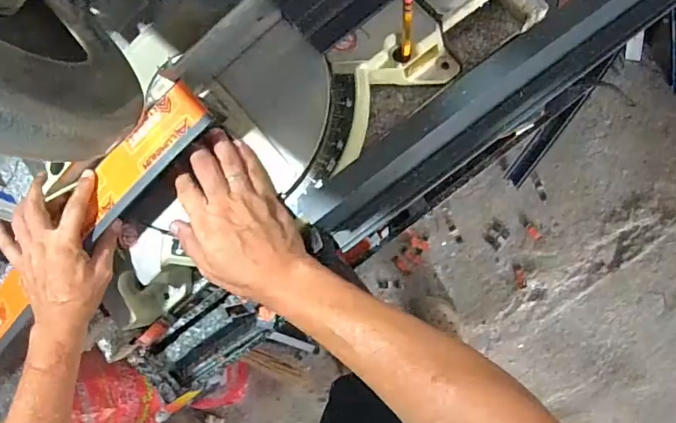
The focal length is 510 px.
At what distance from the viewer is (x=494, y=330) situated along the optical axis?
4.137ft

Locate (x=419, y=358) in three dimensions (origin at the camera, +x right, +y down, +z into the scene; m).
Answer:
(0.060, 0.101, 0.352)

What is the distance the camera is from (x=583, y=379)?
1187mm

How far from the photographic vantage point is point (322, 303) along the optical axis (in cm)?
40.4

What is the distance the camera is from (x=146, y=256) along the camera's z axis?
0.506 m

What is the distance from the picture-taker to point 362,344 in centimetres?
38.0

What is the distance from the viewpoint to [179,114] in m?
0.450

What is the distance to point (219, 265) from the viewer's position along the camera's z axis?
44.0cm

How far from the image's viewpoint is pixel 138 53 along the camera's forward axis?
503mm

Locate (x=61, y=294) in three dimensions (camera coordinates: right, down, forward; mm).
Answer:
(-263, 71, 432)

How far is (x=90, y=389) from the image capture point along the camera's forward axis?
35.28 inches
